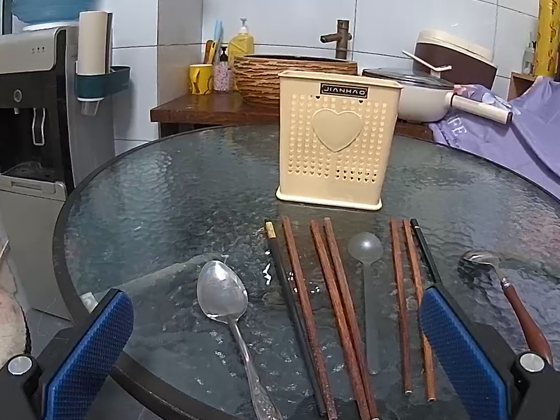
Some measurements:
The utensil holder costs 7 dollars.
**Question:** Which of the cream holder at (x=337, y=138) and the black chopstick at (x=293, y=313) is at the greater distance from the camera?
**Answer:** the cream holder

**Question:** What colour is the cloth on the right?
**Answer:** Light purple

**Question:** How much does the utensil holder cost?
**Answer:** 7 dollars

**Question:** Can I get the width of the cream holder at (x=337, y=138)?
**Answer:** 13.0 centimetres

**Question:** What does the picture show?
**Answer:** A round glass table holds chopsticks, spoons and a cream utensil holder with a heart on it, with a counter and a water dispenser behind.

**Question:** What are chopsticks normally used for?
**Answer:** They are used for picking up and eating food.

